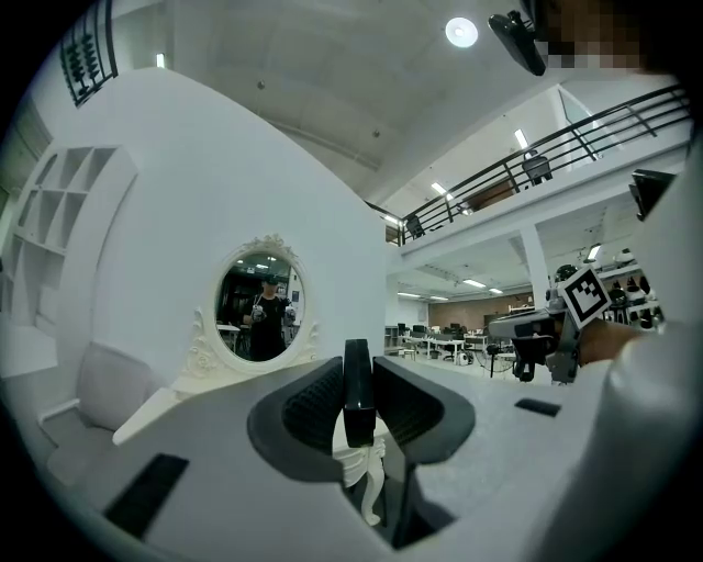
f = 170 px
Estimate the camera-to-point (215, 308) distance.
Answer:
0.64 metres
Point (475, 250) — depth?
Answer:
2.69 metres
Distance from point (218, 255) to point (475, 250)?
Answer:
3.57 metres
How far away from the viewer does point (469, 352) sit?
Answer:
4.73 metres
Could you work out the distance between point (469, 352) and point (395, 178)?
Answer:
6.13 metres
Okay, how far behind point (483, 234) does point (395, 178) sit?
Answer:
2.16 metres
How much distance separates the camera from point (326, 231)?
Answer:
1.07 metres
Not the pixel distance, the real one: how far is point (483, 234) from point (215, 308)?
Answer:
3.21 metres
